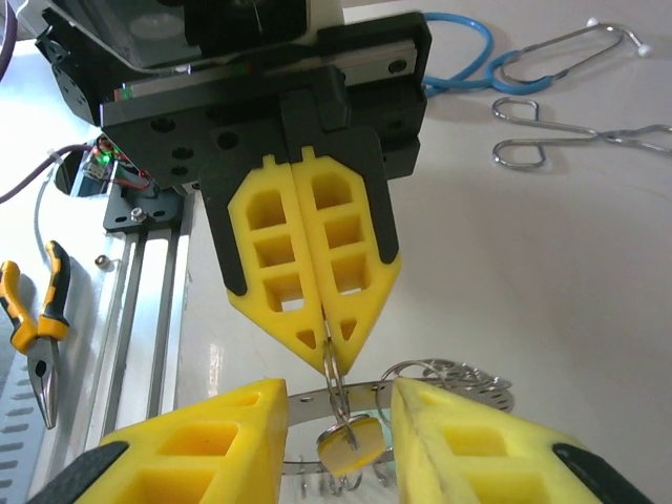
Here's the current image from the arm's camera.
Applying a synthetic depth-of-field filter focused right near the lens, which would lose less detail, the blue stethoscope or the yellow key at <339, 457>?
The yellow key
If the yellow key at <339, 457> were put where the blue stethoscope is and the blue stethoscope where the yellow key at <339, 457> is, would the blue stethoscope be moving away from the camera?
No
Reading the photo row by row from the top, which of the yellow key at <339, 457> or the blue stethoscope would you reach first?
The blue stethoscope
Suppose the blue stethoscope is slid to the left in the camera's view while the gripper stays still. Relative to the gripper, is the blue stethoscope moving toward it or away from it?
Toward it
